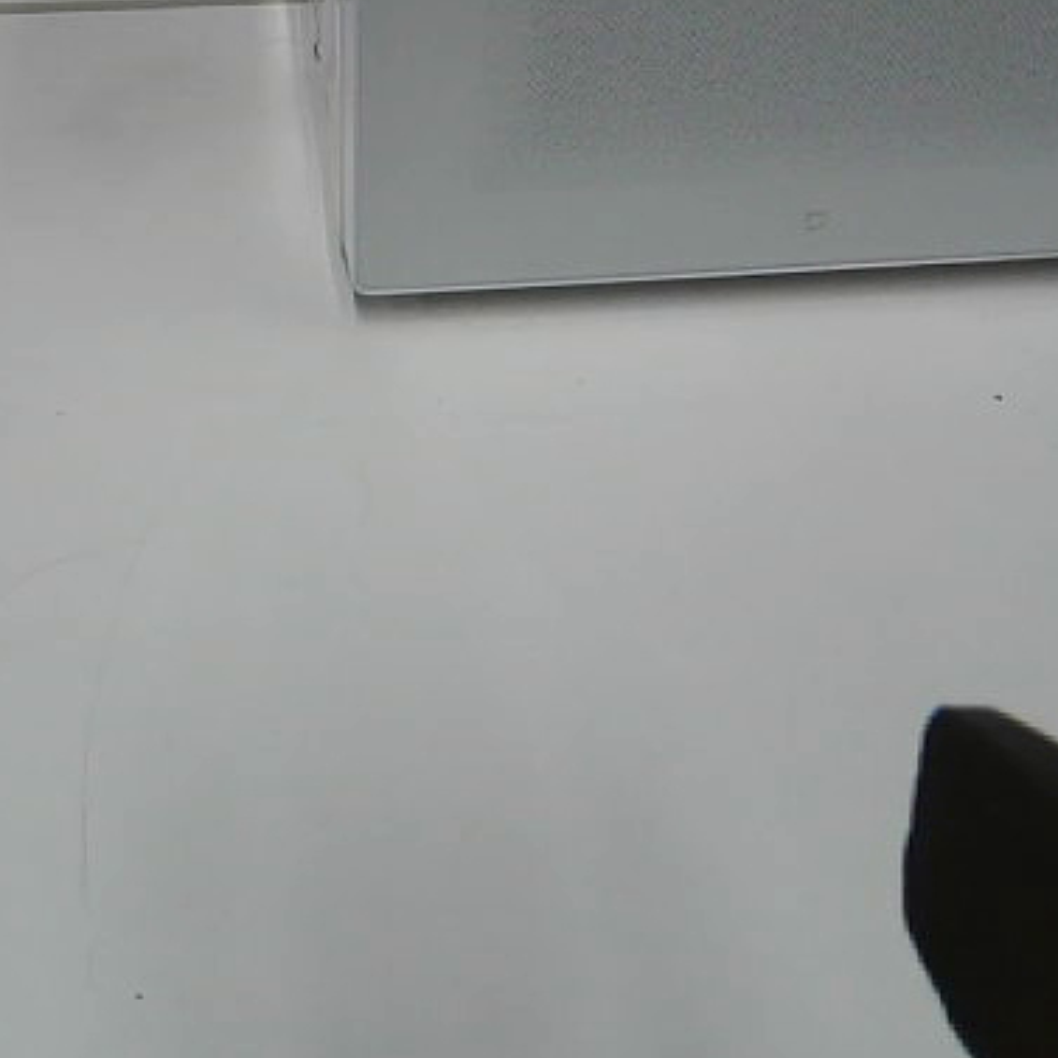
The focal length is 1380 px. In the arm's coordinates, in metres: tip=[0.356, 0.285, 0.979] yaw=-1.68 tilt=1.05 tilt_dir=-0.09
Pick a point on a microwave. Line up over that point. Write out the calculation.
Microwave: at (573, 88)
Going straight down, the gripper lands: below the image
Gap right in the image ~ 0.069 m
Gap up in the image ~ 0.356 m
Image right, in the arm's axes = (cos(yaw), sin(yaw)) = (cos(-1.68), sin(-1.68)) = (-0.109, -0.994)
Image up, in the arm's axes = (-sin(yaw), cos(yaw)) = (0.994, -0.109)
Move = gap right * image right + gap up * image up = 0.069 * (-0.109, -0.994) + 0.356 * (0.994, -0.109) = (0.346, -0.107) m
New position = tip + move = (0.356, 0.285) + (0.346, -0.107) = (0.702, 0.178) m
Length of the move = sqrt(0.346**2 + (-0.107)**2) = 0.362 m
Already lined up (within 0.02 m)? 0.362 >= 0.02, so no
